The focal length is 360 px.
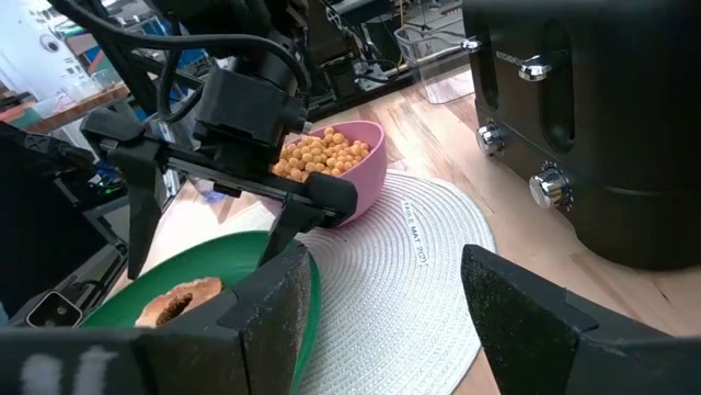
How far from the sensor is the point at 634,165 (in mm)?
192

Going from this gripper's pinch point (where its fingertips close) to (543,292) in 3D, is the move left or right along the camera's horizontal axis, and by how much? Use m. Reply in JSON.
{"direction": "right", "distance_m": 0.029}

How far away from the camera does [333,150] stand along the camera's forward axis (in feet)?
1.341

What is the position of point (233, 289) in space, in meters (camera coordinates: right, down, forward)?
(-0.025, 0.019, 0.074)

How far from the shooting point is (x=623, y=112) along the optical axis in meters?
0.183

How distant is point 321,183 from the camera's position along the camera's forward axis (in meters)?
0.261

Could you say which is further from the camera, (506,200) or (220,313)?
(506,200)

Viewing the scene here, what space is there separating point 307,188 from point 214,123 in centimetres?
7.9

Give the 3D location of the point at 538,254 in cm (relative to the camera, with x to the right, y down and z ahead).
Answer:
(13.9, 4.1, 26.5)

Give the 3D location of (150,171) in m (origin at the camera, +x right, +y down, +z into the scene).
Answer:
(-0.131, -0.018, 0.227)

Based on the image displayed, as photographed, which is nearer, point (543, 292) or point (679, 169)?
point (543, 292)

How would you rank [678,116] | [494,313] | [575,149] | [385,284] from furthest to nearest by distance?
1. [385,284]
2. [575,149]
3. [678,116]
4. [494,313]

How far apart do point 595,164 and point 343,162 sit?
23.8 centimetres

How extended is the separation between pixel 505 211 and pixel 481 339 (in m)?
0.248

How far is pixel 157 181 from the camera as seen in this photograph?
232 mm

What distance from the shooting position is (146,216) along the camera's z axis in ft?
0.755

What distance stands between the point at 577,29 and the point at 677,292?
0.537ft

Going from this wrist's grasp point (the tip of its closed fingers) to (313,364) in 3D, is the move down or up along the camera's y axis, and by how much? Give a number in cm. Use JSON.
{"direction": "down", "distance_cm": 9.9}

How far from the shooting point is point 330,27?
2.077 feet

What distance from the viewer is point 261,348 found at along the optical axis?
0.067 meters

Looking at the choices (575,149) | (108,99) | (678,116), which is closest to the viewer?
(678,116)

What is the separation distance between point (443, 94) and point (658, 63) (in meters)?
0.460

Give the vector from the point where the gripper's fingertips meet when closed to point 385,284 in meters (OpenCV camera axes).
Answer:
(0.016, 0.051, 0.183)

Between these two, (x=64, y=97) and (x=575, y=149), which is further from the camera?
(x=64, y=97)

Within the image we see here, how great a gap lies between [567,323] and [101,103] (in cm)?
286.5

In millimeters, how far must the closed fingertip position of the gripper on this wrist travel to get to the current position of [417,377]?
144

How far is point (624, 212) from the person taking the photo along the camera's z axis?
0.209 m
